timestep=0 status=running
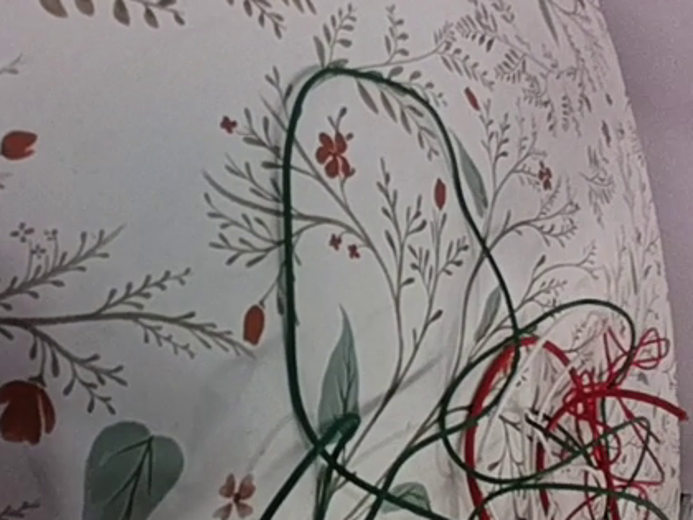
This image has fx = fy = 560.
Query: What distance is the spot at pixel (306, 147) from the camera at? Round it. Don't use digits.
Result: Fourteen centimetres
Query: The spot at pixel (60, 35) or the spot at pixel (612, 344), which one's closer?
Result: The spot at pixel (60, 35)
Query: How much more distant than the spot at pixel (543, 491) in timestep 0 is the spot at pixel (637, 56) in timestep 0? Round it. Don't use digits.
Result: Twenty-two centimetres
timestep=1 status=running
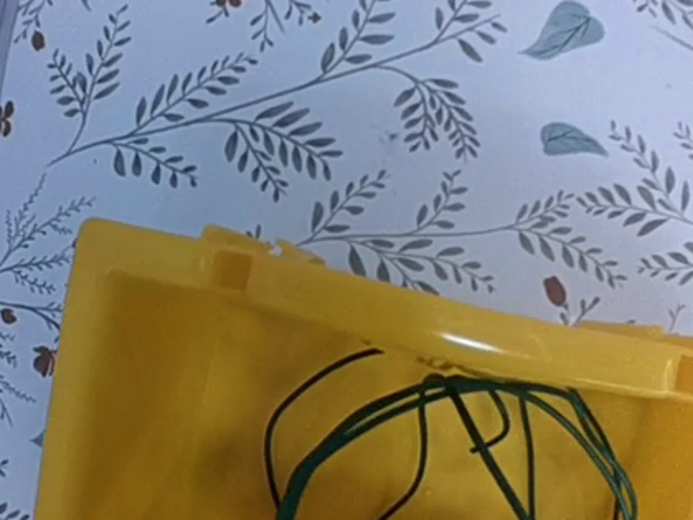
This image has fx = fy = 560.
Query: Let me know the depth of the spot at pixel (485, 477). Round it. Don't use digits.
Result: Seventeen centimetres
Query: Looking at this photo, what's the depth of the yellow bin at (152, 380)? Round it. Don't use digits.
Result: Fourteen centimetres
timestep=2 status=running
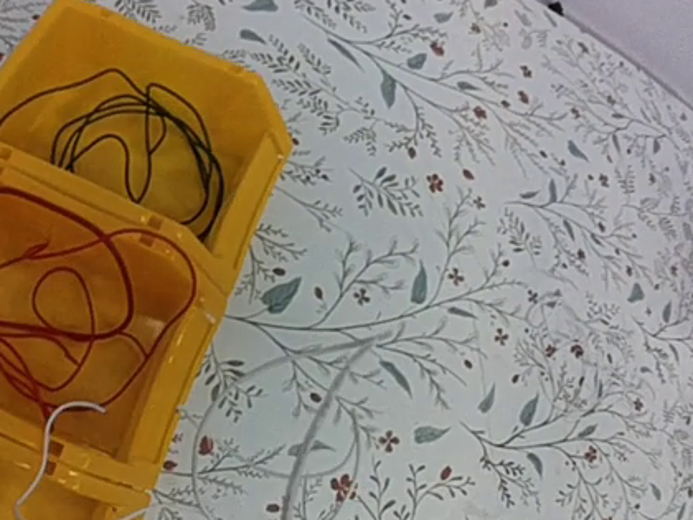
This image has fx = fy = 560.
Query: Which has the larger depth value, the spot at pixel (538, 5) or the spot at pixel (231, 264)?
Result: The spot at pixel (538, 5)
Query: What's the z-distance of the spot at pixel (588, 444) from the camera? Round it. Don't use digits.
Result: Forty-six centimetres
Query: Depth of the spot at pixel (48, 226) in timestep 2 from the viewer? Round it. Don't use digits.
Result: Twenty-eight centimetres
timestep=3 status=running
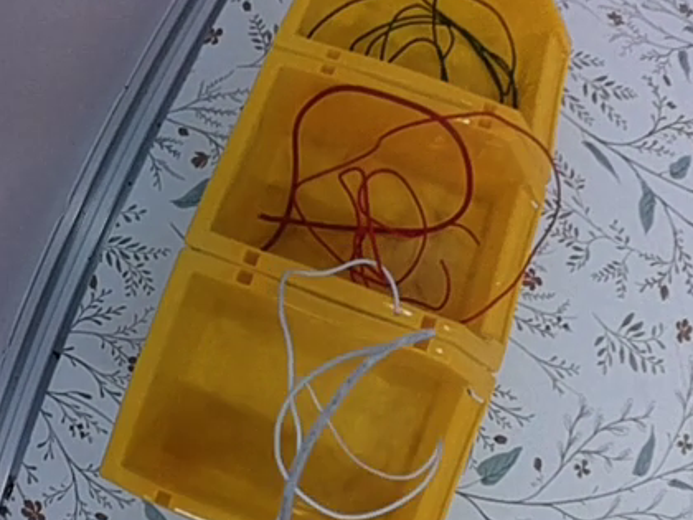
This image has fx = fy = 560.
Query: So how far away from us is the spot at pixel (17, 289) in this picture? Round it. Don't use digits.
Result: Thirty-six centimetres
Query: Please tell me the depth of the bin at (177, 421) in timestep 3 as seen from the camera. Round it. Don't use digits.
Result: Thirty-one centimetres
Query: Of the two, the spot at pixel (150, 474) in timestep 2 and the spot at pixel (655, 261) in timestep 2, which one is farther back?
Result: The spot at pixel (655, 261) in timestep 2
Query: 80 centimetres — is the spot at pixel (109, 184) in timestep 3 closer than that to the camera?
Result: Yes
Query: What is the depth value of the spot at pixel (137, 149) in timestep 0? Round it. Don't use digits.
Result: Ten centimetres
